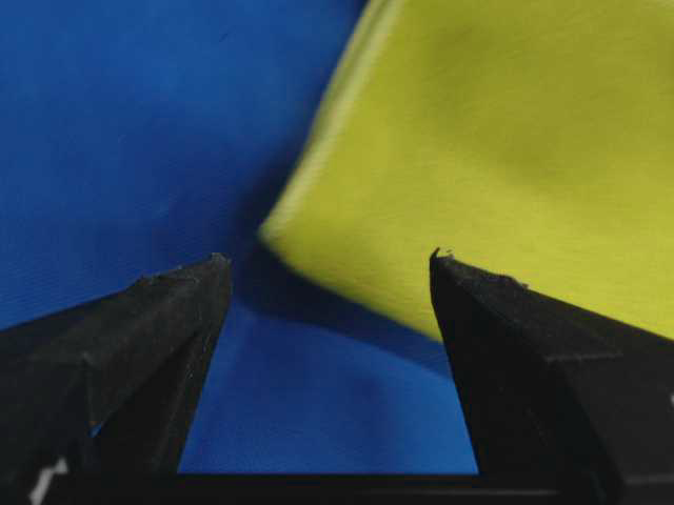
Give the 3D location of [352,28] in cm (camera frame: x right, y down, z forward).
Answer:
(0.9, -6.9, 21.2)

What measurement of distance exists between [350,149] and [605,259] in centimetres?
7.8

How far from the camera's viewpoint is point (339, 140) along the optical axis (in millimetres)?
195

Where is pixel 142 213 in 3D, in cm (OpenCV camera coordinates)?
(-5.1, -1.0, 18.6)

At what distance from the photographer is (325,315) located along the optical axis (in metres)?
0.18

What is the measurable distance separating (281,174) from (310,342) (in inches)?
1.94

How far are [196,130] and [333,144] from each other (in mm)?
40

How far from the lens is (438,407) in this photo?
17.0 cm

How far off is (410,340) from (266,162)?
0.07 m

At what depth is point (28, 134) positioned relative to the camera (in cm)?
19.4

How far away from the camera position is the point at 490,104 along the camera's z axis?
201mm

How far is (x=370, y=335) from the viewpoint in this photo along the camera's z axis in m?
0.18

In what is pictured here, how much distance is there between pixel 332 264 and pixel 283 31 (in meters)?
0.08

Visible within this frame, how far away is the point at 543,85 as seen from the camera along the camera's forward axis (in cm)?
20.3

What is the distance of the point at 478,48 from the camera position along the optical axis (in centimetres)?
20.7

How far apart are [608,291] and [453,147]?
6.0 centimetres

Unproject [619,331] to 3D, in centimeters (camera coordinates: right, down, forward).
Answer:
(4.2, 1.2, 9.5)

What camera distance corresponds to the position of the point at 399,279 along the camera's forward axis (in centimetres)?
18.3
